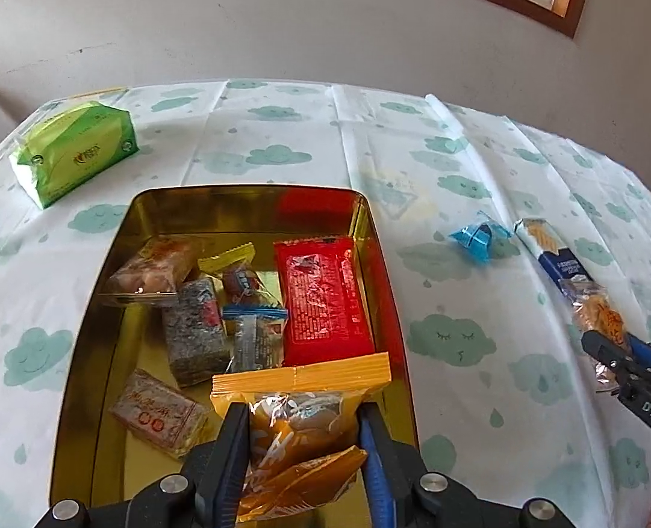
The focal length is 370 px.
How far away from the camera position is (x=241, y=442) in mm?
91

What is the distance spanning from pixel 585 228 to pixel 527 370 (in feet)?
0.929

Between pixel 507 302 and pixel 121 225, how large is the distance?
30.9cm

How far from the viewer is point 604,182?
21.30 inches

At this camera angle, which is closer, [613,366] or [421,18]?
[613,366]

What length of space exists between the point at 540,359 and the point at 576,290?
0.306 feet

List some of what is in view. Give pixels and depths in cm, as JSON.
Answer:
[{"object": "orange snack packet", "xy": [300, 423], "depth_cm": 10.0}, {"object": "green tissue pack", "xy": [74, 152], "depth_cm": 31.2}, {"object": "gold tin", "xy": [90, 332], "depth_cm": 17.9}]

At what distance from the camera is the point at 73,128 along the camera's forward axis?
312mm

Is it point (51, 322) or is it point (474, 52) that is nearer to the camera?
point (51, 322)

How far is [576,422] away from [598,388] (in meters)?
0.048

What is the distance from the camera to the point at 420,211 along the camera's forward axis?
1.170ft

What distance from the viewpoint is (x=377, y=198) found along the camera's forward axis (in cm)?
36.1

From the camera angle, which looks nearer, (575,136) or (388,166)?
(388,166)

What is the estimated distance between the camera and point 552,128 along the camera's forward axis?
125.9 cm

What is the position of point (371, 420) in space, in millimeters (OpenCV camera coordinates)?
(14, 45, 100)

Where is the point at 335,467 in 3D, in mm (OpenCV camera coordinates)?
(3, 58, 95)

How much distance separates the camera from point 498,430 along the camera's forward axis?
0.211m

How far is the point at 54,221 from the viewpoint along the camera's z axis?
0.297m
